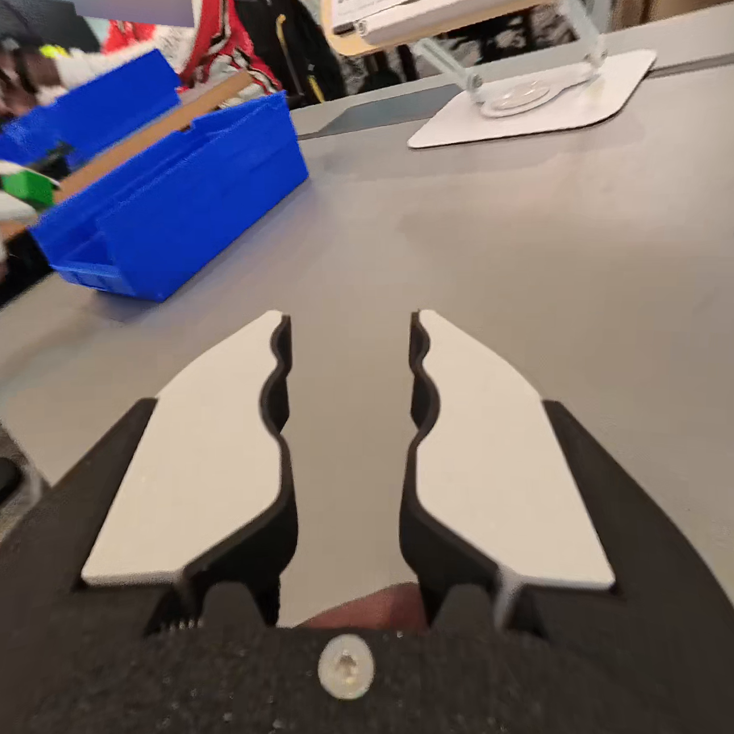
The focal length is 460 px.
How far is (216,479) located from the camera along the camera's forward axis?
7.5cm

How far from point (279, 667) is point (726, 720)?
0.158 feet

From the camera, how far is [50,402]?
412 mm

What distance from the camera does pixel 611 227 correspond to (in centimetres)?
29.8

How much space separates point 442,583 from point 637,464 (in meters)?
0.149

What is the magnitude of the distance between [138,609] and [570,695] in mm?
51

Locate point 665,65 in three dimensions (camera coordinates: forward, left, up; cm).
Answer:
(44.3, -28.8, 29.5)

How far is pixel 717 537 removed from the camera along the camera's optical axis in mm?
162

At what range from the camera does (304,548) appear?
0.705ft

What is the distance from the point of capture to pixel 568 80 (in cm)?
48.2

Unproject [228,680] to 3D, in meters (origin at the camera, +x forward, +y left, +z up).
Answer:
(0.049, 0.015, -0.033)

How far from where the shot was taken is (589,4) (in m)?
2.262

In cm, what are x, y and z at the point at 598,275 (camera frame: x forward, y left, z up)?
(27.2, -13.5, 5.5)

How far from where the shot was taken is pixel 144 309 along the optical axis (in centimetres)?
48.2

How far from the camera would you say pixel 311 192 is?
55.0cm
